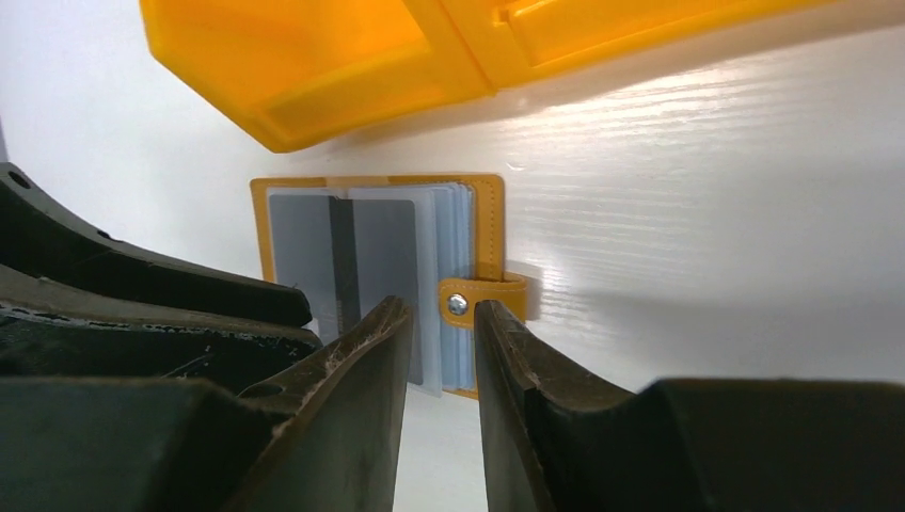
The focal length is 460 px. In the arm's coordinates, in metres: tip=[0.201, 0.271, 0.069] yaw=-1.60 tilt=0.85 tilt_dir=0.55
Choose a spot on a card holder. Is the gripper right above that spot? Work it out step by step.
Card holder: at (368, 237)
Spot straight below the gripper: (514, 274)
Error right in the image ≈ -0.079 m
Error up in the image ≈ 0.009 m
Image right, in the arm's axes = (cos(yaw), sin(yaw)) = (cos(-1.60), sin(-1.60)) = (-0.029, -1.000)
Image up, in the arm's axes = (-sin(yaw), cos(yaw)) = (1.000, -0.029)
Move = error right × image right + error up × image up = -0.079 × (-0.029, -1.000) + 0.009 × (1.000, -0.029) = (0.011, 0.079) m
Target = tip + move = (0.201, 0.271) + (0.011, 0.079) = (0.212, 0.350) m
Distance to move = √(0.011² + 0.079²) = 0.080 m
Lined up (within 0.02 m)? 0.080 ≥ 0.02, so no
